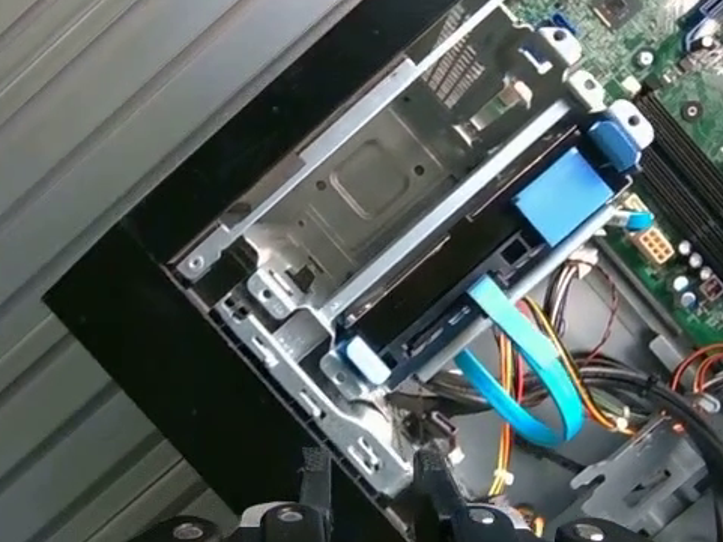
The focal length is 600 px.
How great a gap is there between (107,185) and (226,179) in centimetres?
21.0

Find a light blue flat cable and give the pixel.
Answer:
[547, 368]

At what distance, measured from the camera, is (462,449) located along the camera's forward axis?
1.170ft

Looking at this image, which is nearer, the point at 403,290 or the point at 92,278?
the point at 92,278

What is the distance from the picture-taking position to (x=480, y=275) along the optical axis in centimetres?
19.7

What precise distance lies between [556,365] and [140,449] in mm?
274

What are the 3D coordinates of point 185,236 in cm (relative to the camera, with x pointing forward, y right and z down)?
(17.5, -5.3, -1.0)

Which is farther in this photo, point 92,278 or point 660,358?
point 660,358

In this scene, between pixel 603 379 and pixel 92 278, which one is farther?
pixel 603 379

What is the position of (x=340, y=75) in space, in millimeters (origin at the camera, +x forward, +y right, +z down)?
(172, -6, -57)

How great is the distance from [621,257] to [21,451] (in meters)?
0.38

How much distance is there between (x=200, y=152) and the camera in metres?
0.17

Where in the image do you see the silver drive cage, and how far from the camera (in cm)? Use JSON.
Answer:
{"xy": [384, 179], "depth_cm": 34.4}

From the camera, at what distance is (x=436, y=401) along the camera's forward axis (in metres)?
0.29

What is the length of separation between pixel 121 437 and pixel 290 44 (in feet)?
0.85

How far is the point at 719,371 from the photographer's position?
340mm

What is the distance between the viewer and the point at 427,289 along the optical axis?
198 mm

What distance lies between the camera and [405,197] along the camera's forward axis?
1.131ft

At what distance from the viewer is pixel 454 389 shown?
0.923 ft
